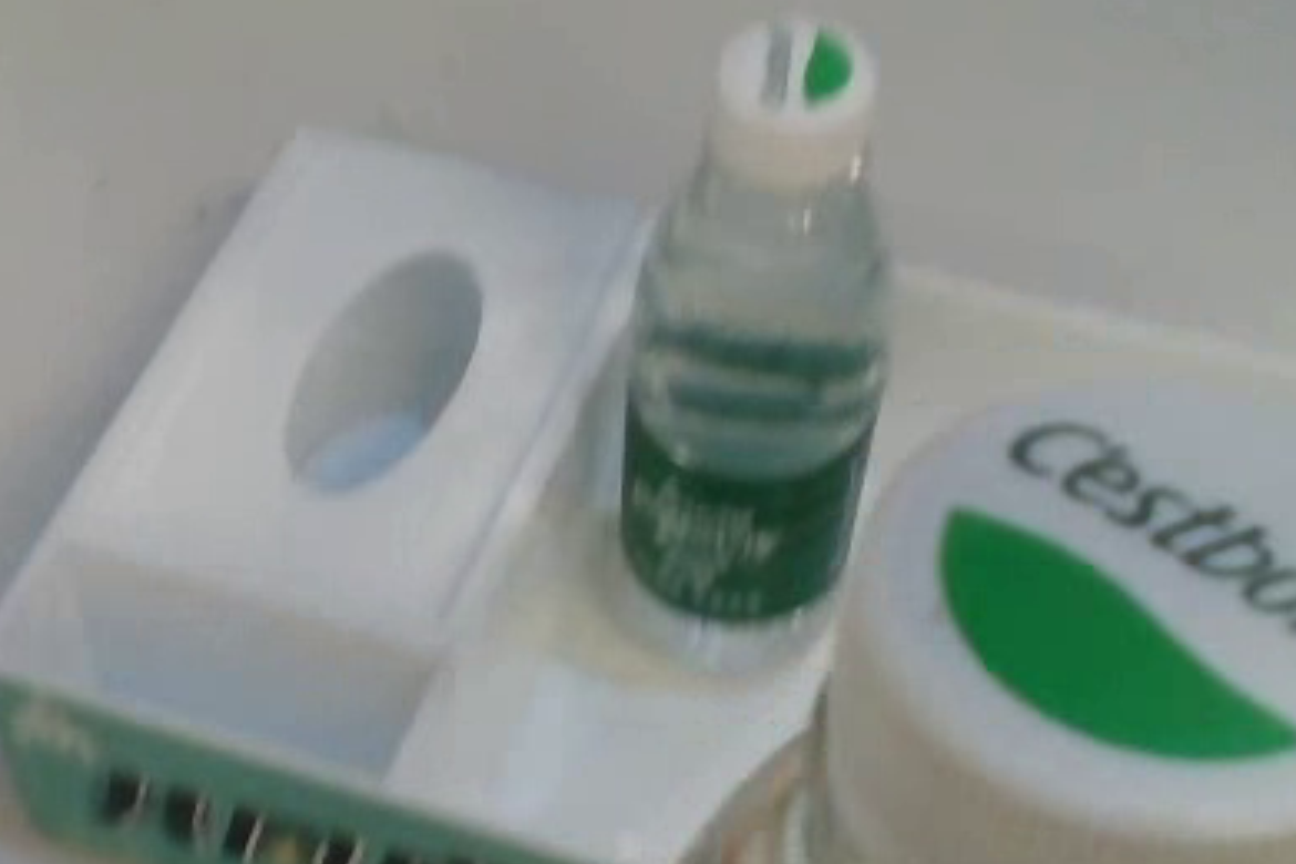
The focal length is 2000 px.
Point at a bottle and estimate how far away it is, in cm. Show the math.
Position in the image: (756, 373)
Endpoints: (631, 335), (883, 356)
Span in pixels = sqrt((883 - 631)^2 + (356 - 335)^2) = 253 px
Physical span: about 5.6 cm
Depth = focal length * physical span / span in pixels = 2000 * 5.6 / 253 = 44.3 cm
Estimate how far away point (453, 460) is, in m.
0.49
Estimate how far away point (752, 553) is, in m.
0.48
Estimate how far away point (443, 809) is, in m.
0.43
